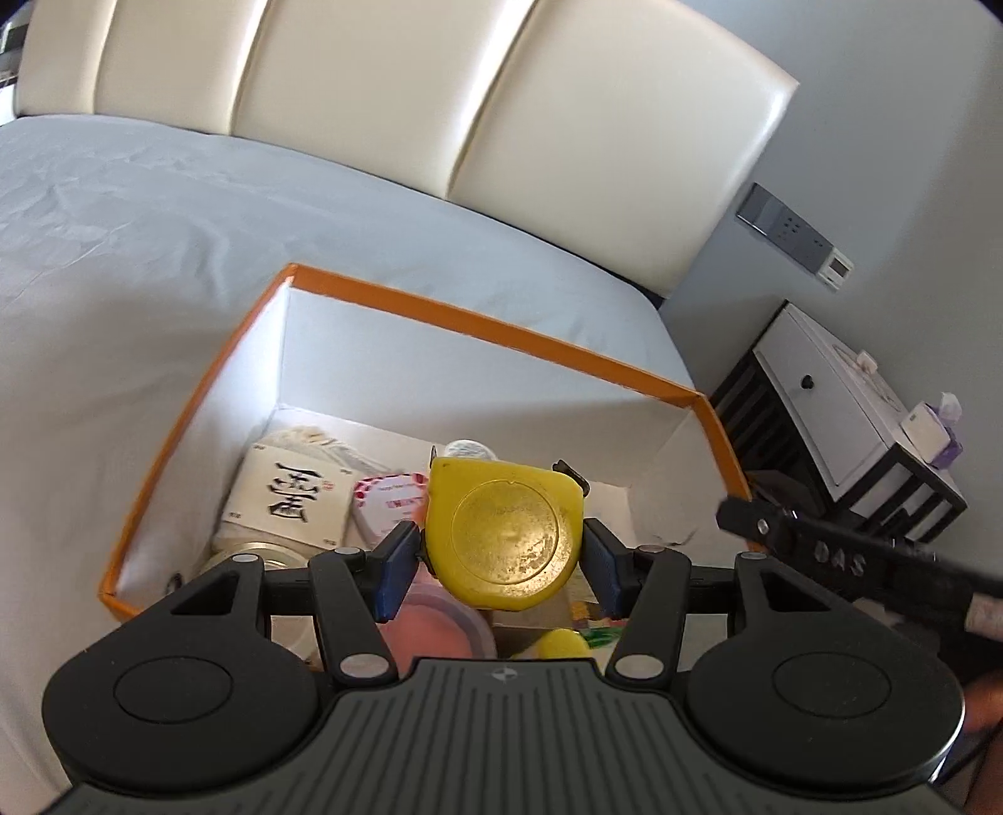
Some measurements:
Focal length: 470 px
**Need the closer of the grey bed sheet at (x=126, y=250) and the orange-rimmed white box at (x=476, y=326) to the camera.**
The orange-rimmed white box is the nearer one.

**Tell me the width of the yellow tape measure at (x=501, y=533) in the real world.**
About 4.7 centimeters, judging by the image.

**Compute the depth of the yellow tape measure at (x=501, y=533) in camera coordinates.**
Somewhere near 13.2 centimeters.

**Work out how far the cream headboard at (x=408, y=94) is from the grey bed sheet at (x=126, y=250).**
About 52.9 centimeters.

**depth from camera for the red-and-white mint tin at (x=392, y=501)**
27.4 centimeters, roughly.

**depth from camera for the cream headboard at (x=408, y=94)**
Depth: 64.9 centimeters.

